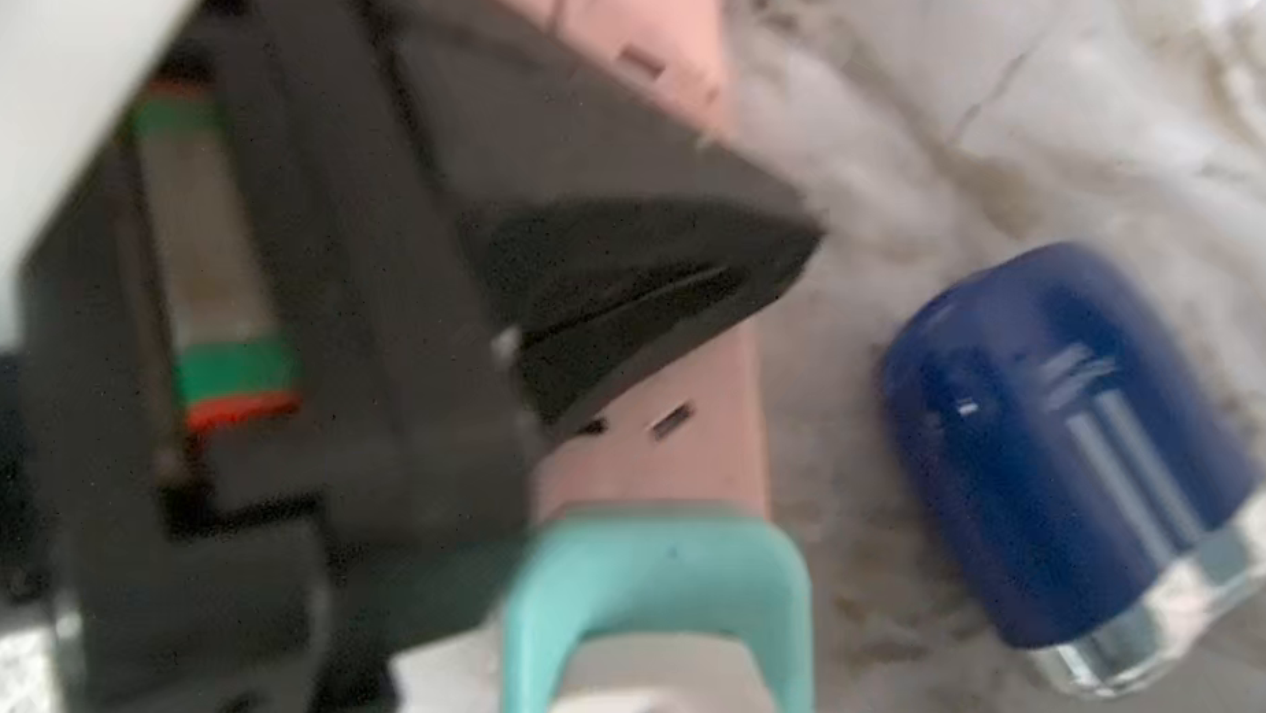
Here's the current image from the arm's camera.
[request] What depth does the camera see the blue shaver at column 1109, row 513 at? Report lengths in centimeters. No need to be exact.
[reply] 15 cm
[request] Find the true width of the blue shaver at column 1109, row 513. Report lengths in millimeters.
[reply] 51 mm
